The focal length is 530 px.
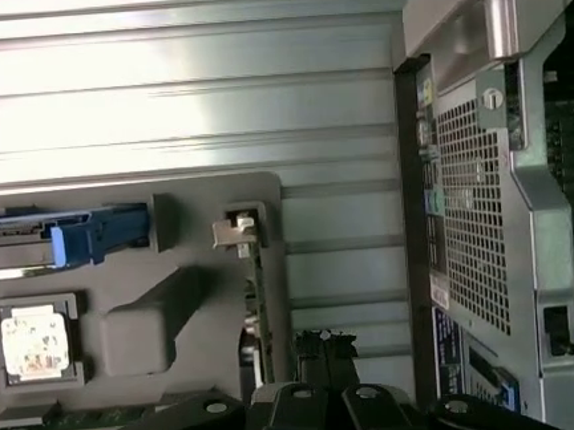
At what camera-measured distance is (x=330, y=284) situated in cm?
37.5

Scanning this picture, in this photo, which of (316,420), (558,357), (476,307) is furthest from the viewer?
(476,307)

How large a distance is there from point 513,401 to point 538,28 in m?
0.158

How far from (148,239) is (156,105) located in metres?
0.100

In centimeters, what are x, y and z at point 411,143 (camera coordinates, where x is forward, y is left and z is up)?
(35.1, -8.4, 4.8)

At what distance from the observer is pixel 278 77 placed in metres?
0.366

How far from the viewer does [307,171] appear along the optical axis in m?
0.370

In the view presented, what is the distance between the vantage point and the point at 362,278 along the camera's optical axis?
14.75 inches

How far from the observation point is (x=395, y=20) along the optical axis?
36.2 centimetres

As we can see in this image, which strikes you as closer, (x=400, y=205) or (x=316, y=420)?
(x=316, y=420)

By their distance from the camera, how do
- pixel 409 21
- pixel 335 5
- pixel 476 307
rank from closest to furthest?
1. pixel 476 307
2. pixel 409 21
3. pixel 335 5

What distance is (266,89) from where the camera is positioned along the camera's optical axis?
0.366 meters

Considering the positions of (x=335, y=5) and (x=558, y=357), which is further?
(x=335, y=5)

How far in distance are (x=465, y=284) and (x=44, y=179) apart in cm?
29.0

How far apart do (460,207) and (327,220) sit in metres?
0.109

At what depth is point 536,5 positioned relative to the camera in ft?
0.660

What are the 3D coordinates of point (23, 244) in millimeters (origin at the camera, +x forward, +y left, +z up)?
(217, 109, -12)

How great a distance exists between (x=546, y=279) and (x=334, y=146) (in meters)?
0.193

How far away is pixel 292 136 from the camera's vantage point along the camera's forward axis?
368 mm

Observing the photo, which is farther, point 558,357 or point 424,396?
point 424,396

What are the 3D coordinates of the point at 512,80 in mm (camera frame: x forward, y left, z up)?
(217, -95, 57)

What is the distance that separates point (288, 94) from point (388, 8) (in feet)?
0.304

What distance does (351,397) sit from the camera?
0.111m
